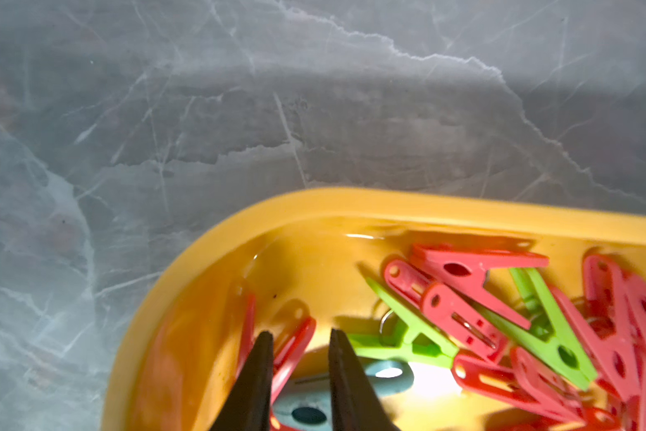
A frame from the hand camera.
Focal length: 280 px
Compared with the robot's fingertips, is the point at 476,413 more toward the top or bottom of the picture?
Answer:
Bottom
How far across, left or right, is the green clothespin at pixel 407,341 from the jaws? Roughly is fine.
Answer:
Right: 4 centimetres
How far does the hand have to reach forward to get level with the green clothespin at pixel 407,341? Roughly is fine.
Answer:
~1 centimetre
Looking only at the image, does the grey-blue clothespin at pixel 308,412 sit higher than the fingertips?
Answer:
No
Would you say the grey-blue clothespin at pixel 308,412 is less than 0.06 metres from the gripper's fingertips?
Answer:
Yes
